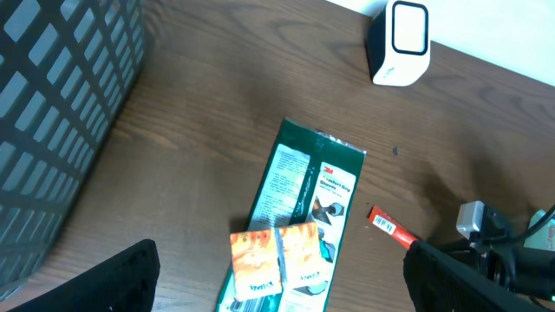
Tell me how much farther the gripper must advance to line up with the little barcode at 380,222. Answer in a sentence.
In the pointing direction, the distance still to close between the jaws and the little barcode at 380,222 is 27.0 cm.

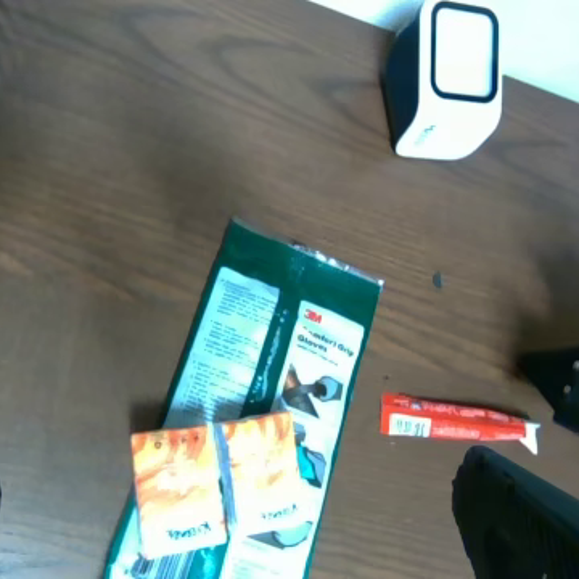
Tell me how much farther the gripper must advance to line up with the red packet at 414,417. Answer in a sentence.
In the pointing direction, the distance still to close between the jaws and the red packet at 414,417 is 27.0 cm.

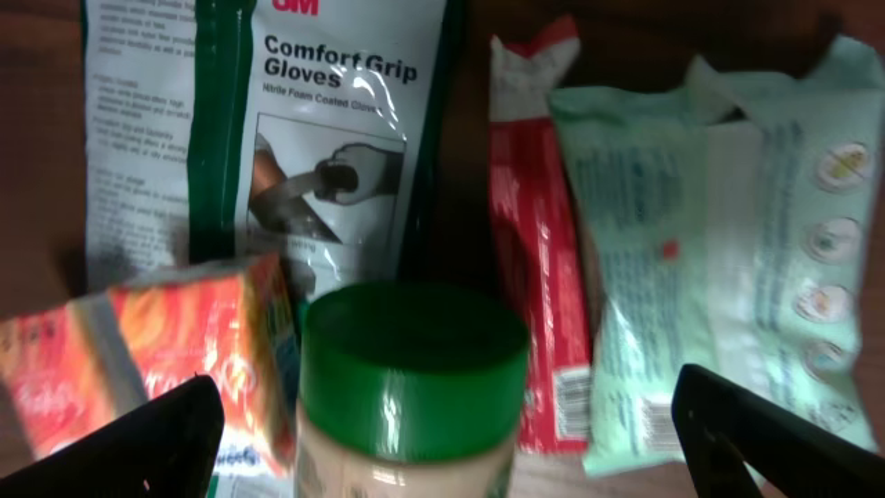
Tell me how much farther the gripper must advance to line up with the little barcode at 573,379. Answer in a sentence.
In the pointing direction, the distance still to close between the jaws and the little barcode at 573,379 is 4.3 cm.

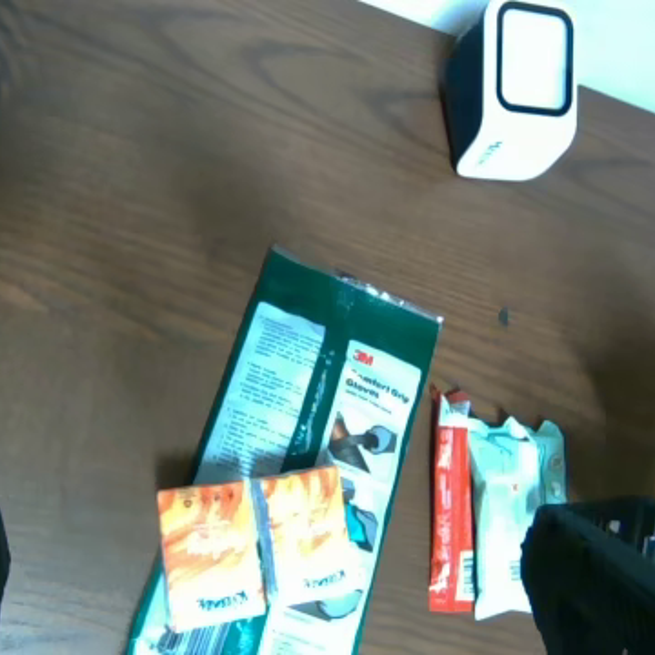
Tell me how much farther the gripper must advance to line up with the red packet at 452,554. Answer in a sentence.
In the pointing direction, the distance still to close between the jaws and the red packet at 452,554 is 22.0 cm.

